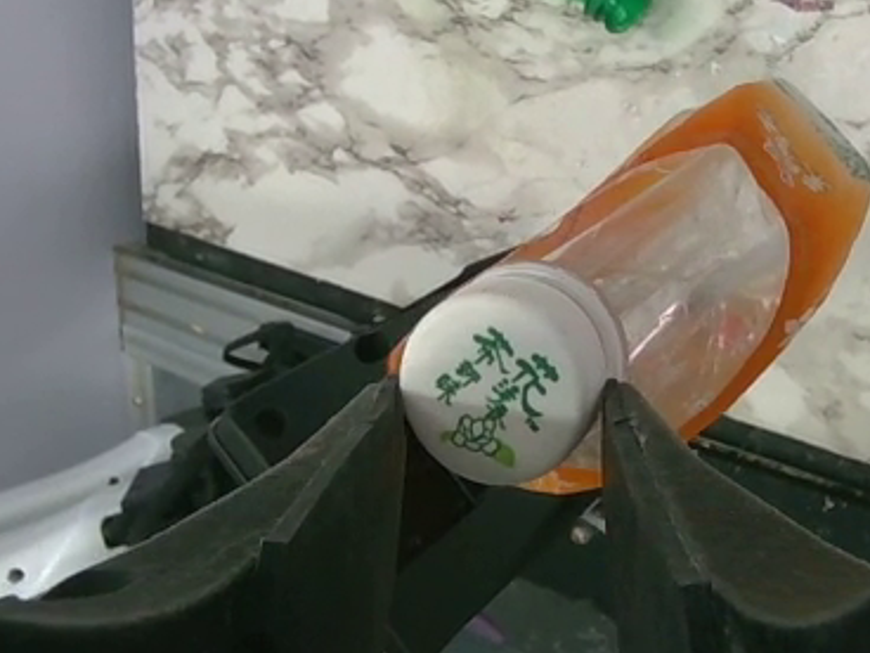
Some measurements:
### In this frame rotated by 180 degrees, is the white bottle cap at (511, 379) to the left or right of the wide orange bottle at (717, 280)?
right

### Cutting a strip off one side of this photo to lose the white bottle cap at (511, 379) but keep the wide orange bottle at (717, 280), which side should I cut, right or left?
left

